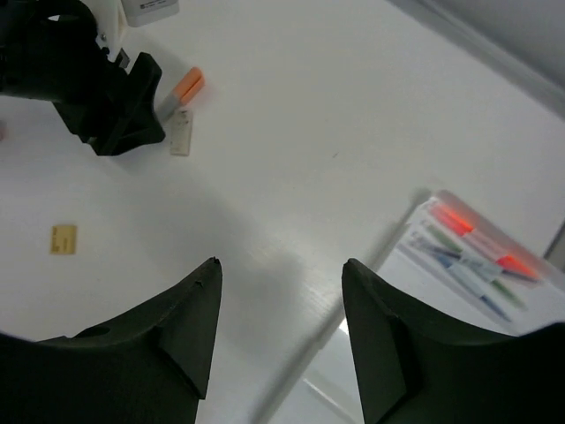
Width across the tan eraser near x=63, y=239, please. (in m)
Best guess: 0.028 m.

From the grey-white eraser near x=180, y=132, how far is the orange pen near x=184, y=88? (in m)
Somewhere around 0.051 m.

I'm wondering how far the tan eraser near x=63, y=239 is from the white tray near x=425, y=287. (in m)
Looks like 0.414 m.

